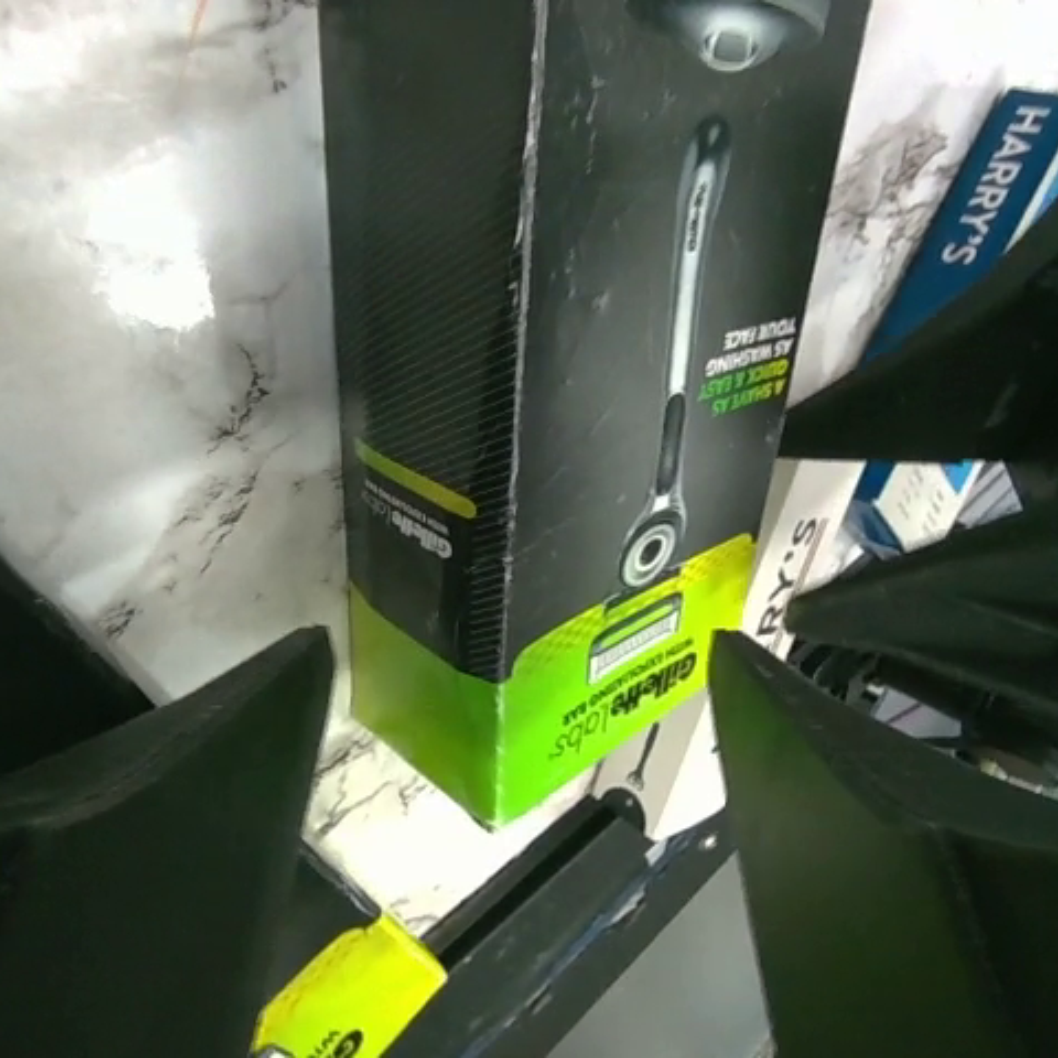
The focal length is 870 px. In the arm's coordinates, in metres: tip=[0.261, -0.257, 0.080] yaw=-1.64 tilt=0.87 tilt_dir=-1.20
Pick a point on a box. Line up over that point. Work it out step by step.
Box: at (580, 186)
Where the gripper would land: (300, 518)
Offset right in the image ≈ 0.028 m
Offset up in the image ≈ 0.070 m
Image right, in the arm's axes = (cos(yaw), sin(yaw)) = (cos(-1.64), sin(-1.64)) = (-0.069, -0.998)
Image up, in the arm's axes = (-sin(yaw), cos(yaw)) = (0.998, -0.069)
Move = offset right × image right + offset up × image up = 0.028 × (-0.069, -0.998) + 0.070 × (0.998, -0.069) = (0.068, -0.033) m
Target = tip + move = (0.261, -0.257) + (0.068, -0.033) = (0.329, -0.290) m
Length of the move = √(0.068² + (-0.033)²) = 0.076 m
Lined up already (within 0.02 m)? 0.076 ≥ 0.02, so no
